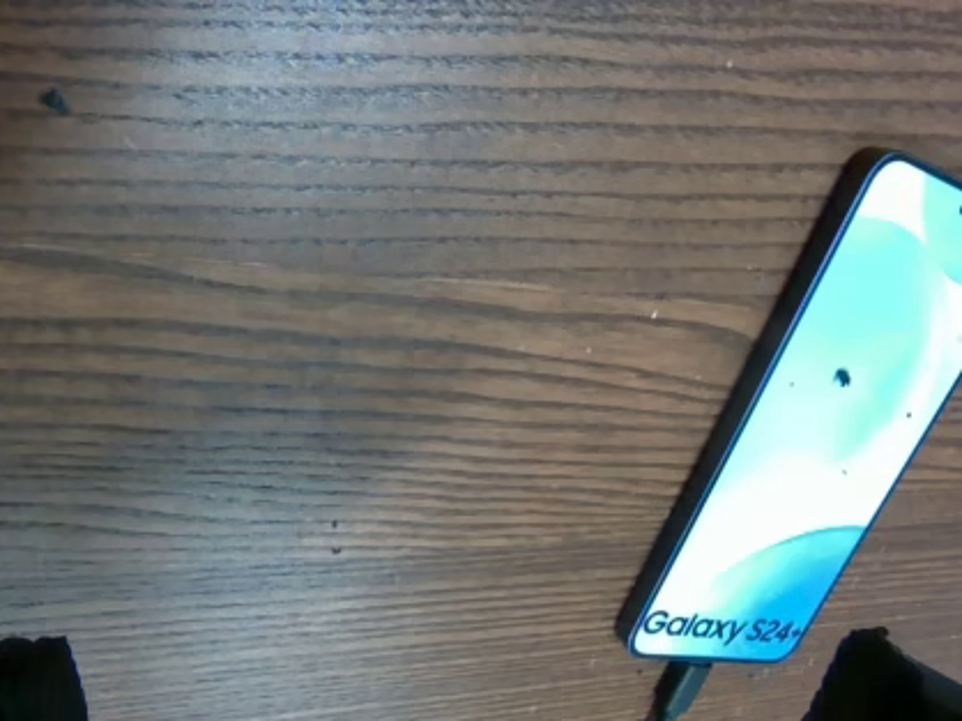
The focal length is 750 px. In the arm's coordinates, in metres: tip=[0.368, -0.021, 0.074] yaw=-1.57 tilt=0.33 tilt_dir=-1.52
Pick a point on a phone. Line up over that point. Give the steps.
Phone: at (917, 254)
Where the gripper would land: (289, 417)
Gap right in the image ≈ 0.168 m
Gap up in the image ≈ 0.027 m
Image right, in the arm's axes = (cos(yaw), sin(yaw)) = (cos(-1.57), sin(-1.57)) = (0.001, -1.000)
Image up, in the arm's axes = (-sin(yaw), cos(yaw)) = (1.000, 0.001)
Move = gap right · image right + gap up · image up = 0.168 · (0.001, -1.000) + 0.027 · (1.000, 0.001) = (0.027, -0.168) m
Goal = tip + move = (0.368, -0.021) + (0.027, -0.168) = (0.395, -0.189) m
Length of the move = √(0.027² + (-0.168)²) = 0.170 m
Lined up to begin with (within 0.02 m)? 0.170 ≥ 0.02, so no
